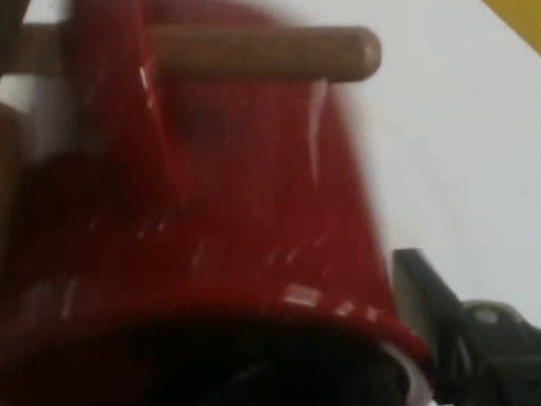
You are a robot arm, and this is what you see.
**What's the range from the camera to the spot at pixel [413, 300], in cm? Digits only.**
16.5

**The wooden peg seen at [258, 55] is how far from the camera, in cm? Digits only.**
13.6

**What's the z-distance of the spot at pixel [22, 91] from the camera, in cm? Digits only.**
29.4

**Figure out whether the spot at pixel [440, 232] or the spot at pixel [491, 30] is nearer the camera.**
spot at pixel [440, 232]

**the depth at the spot at pixel [45, 37], in cm? Digits only.**
14.0

**Less than 16 centimeters from the camera: is that where the spot at pixel [424, 172] is?**
No.

**Find the distance between the spot at pixel [387, 185] and the camera. (in cm) Digits only.**
37.2

**How far would I have to move to get from the wooden peg seen at [258, 55] to the spot at pixel [45, 37] in a straight line, in cm? Digits only.**
3.7

